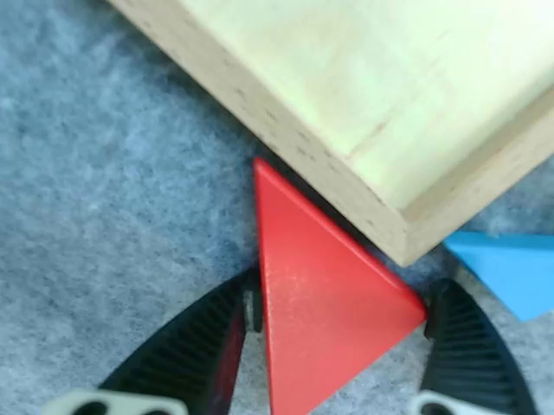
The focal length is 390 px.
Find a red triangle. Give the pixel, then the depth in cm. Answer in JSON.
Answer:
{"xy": [320, 328], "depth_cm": 10.9}

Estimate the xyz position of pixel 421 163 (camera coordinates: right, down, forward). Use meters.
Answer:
(0.033, -0.011, 0.094)

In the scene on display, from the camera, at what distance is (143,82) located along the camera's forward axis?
0.090 meters

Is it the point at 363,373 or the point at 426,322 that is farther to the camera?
the point at 363,373

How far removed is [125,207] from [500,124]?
94 millimetres

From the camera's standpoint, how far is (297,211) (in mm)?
94

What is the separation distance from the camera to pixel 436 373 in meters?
0.082

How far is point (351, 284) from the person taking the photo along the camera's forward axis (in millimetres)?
103

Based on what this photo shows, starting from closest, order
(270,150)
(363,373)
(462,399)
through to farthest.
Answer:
1. (462,399)
2. (270,150)
3. (363,373)

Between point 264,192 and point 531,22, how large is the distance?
0.067 metres

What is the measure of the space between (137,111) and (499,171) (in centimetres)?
8.5

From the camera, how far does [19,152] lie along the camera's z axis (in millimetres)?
97

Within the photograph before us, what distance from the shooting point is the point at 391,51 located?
0.277 ft

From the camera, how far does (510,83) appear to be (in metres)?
0.086

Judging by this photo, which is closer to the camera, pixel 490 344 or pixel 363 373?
pixel 490 344

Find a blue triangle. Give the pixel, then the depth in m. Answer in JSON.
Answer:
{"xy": [510, 267], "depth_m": 0.097}

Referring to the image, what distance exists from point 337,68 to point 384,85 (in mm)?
11

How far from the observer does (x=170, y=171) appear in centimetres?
9.9

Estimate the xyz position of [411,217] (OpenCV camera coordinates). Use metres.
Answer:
(0.030, 0.002, 0.095)
